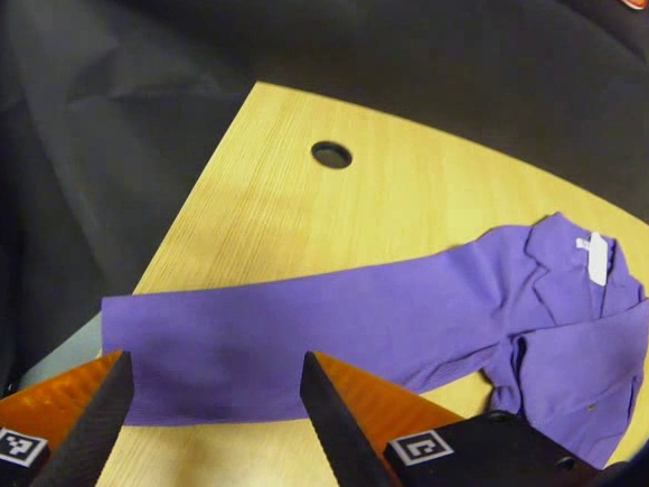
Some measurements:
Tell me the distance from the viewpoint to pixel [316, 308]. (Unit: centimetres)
32.6 centimetres
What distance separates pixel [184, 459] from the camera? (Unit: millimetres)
230 millimetres
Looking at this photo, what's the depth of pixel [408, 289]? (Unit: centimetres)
36.9 centimetres
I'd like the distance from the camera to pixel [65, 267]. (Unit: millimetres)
646 millimetres
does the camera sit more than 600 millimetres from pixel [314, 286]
no
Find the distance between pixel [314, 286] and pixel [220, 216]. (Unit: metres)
0.136 metres
